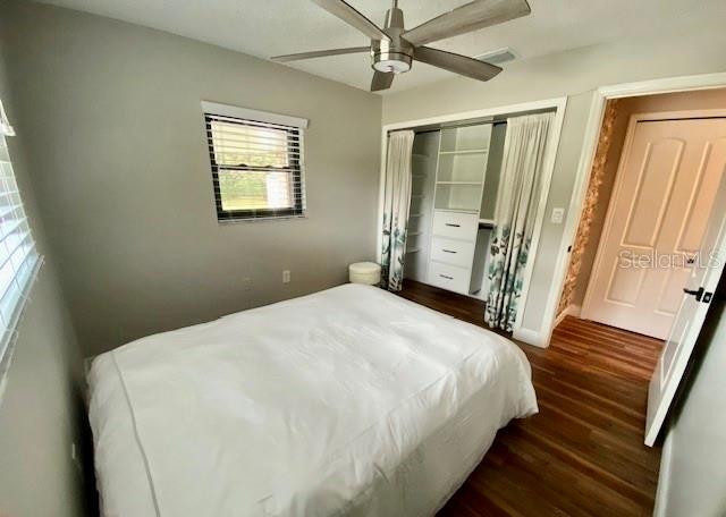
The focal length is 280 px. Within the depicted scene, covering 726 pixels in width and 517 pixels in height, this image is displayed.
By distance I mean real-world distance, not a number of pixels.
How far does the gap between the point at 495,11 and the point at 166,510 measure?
5.95 ft

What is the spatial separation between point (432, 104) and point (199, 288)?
2824 mm

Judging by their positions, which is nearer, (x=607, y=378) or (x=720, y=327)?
(x=720, y=327)

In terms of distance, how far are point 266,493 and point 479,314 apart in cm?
287

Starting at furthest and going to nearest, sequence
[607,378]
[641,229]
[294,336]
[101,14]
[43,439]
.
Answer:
[641,229] → [607,378] → [101,14] → [294,336] → [43,439]

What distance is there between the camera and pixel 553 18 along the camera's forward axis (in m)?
1.66

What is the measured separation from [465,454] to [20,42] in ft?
10.2

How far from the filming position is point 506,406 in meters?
1.42

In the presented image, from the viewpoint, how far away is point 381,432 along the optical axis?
0.91 meters

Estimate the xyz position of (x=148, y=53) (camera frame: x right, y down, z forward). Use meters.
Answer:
(-1.45, -1.38, 1.88)

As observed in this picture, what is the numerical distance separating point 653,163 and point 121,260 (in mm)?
4462

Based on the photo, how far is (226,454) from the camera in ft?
2.63

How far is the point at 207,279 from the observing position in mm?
2396

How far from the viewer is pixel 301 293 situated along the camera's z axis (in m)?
3.04

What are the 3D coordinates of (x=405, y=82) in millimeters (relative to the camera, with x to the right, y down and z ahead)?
(423, -1756, 2762)

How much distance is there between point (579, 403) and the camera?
6.08 ft

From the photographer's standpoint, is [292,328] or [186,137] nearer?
[292,328]

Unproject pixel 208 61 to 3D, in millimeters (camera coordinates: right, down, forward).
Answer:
(-1171, -1488, 2098)

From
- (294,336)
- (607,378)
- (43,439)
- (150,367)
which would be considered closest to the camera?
(43,439)

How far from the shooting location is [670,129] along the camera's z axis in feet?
7.84

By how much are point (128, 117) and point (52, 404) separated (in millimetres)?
1798

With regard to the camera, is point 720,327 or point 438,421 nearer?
point 438,421

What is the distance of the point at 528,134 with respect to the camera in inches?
92.7
